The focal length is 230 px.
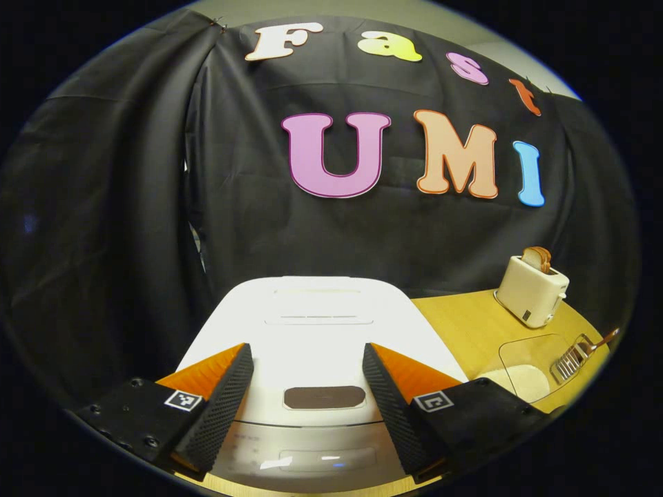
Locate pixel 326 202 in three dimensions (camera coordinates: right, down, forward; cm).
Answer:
(-1.3, -14.8, 61.4)

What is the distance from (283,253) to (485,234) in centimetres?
67.2

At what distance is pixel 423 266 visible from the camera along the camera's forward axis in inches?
26.79

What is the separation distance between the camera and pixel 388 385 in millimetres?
88

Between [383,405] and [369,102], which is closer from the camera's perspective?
[383,405]

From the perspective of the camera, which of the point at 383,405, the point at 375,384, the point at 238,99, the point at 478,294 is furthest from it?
the point at 478,294

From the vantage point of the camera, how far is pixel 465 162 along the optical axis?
540 millimetres

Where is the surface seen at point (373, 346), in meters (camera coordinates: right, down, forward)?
(0.030, 0.076, 0.135)

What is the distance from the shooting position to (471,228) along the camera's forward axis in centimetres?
62.0

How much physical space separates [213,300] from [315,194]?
1.657ft

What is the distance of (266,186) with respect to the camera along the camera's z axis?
1.867 ft

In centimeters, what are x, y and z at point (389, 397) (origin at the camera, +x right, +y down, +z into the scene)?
(3.1, 8.1, 8.1)

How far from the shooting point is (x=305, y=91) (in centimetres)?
50.0

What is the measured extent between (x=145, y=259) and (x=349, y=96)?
2.473ft

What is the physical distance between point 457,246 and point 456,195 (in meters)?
0.188

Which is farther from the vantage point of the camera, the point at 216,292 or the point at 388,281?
the point at 388,281

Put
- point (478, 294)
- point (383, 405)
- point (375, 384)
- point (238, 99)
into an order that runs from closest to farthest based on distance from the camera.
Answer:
point (383, 405) → point (375, 384) → point (238, 99) → point (478, 294)

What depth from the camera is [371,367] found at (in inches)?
4.75

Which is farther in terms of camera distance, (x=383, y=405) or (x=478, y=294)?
(x=478, y=294)

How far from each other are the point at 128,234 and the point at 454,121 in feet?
3.158

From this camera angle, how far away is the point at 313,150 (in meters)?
0.568

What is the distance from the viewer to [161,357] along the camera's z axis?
0.423 m

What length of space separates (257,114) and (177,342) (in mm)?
817
